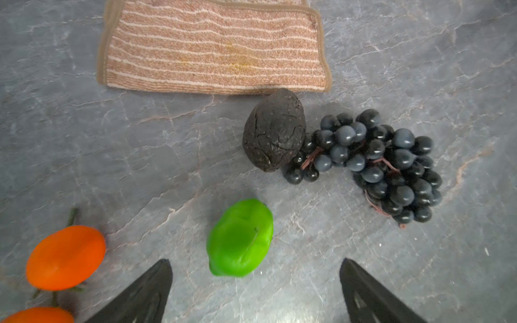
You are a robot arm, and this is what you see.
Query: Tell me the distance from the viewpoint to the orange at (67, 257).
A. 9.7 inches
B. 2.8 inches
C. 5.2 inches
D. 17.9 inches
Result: C
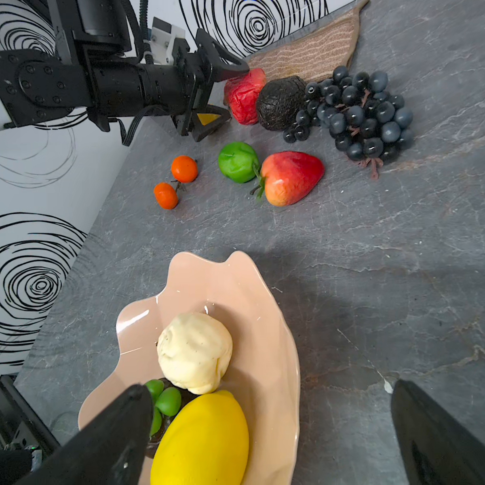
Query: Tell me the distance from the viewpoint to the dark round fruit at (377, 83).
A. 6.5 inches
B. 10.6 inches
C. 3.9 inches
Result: B
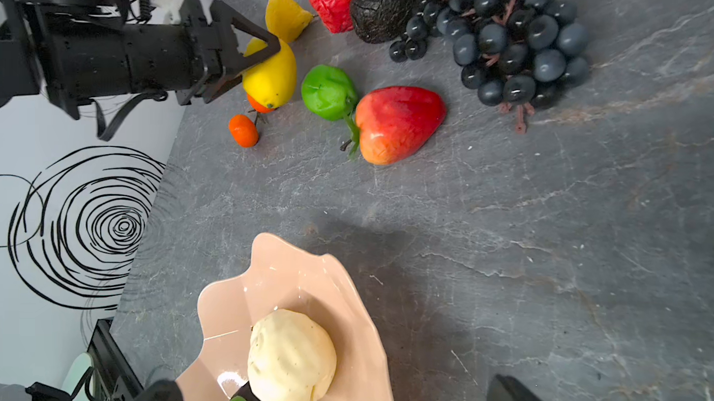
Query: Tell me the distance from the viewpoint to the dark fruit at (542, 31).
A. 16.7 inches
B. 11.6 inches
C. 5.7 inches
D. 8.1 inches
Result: D
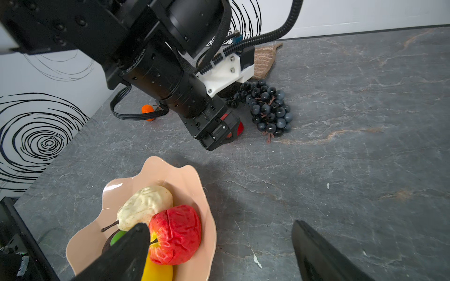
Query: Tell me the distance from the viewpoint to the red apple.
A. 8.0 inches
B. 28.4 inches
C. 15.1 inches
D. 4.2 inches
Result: A
